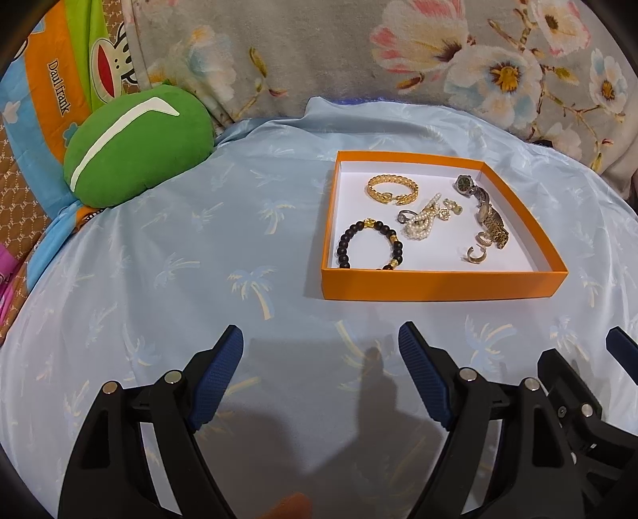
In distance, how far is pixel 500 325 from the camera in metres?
0.135

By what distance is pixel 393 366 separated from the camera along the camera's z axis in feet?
0.424

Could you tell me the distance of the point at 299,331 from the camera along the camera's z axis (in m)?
0.152

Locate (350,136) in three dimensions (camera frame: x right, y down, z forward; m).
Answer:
(0.052, -0.200, 0.364)

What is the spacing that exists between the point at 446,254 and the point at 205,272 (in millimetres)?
207

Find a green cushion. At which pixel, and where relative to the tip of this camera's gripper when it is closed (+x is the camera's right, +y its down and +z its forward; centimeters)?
[138, 146], offset (-33.9, -24.6, 20.0)

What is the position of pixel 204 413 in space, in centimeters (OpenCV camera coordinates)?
(-3.7, 5.0, 6.2)

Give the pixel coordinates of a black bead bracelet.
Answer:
[369,248]

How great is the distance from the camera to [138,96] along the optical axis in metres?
0.343

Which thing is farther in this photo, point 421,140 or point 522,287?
point 421,140

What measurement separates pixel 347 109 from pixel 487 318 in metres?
0.380

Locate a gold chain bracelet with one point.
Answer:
(393,188)

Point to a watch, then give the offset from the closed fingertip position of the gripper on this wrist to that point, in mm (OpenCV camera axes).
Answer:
(485,210), offset (175, -86, 81)

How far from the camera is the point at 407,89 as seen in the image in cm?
35.5

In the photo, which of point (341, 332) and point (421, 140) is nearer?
point (341, 332)

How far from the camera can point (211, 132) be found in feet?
1.437

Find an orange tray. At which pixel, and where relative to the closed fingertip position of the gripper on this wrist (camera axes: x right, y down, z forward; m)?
(439, 284), offset (0.078, -0.018, 0.014)

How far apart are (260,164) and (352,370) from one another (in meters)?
0.304

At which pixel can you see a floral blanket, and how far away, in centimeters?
(399, 60), 31.0 centimeters

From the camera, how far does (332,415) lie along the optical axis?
0.112 metres

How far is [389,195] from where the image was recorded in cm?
25.4

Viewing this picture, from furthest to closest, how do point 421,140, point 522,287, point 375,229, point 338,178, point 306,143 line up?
point 306,143, point 421,140, point 338,178, point 375,229, point 522,287
